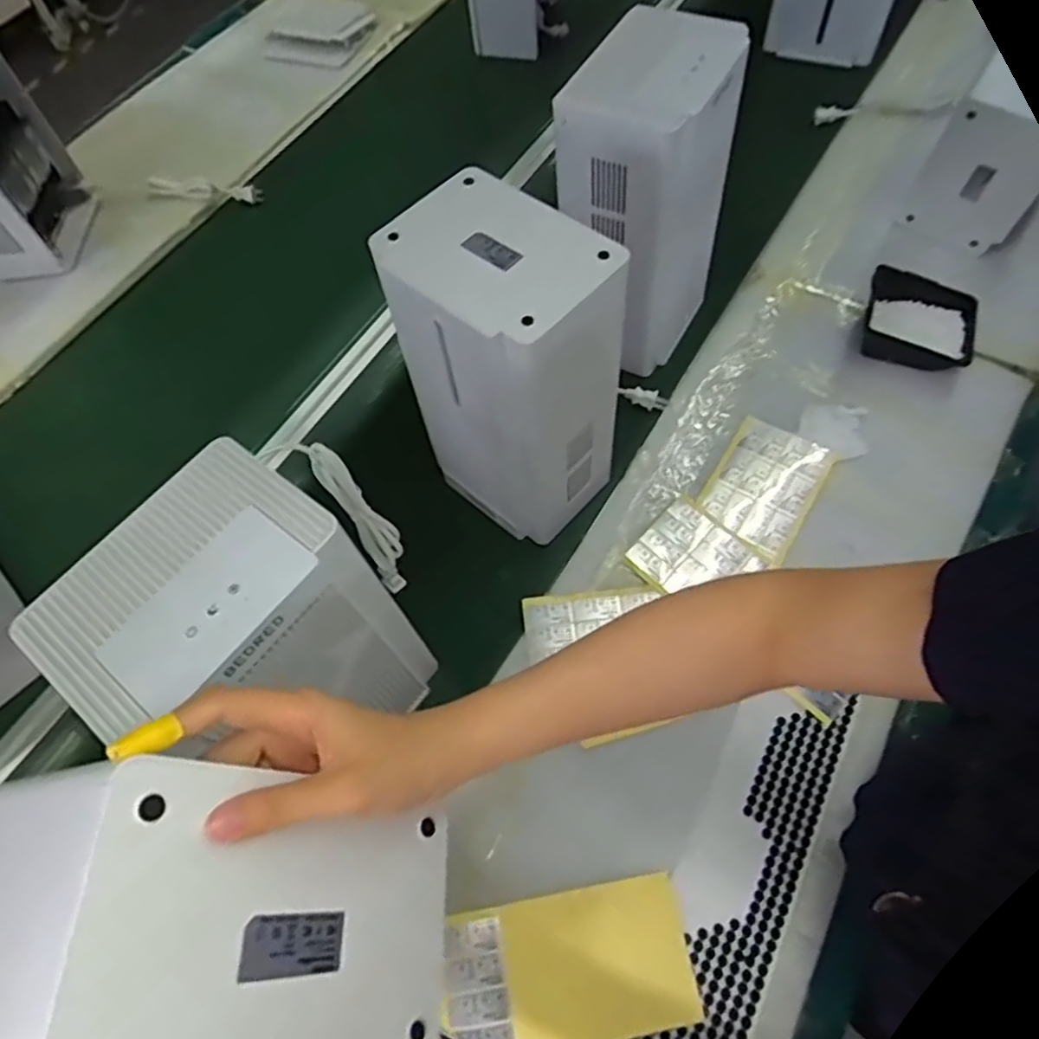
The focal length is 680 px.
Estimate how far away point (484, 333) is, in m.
0.652
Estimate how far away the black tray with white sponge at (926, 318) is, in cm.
87.8
